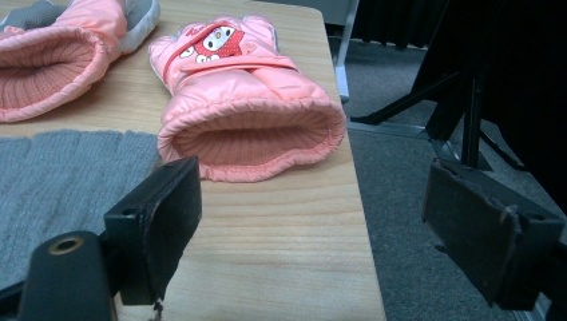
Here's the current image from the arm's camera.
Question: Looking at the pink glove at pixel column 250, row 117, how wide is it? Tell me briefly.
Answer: About 7.8 centimetres.

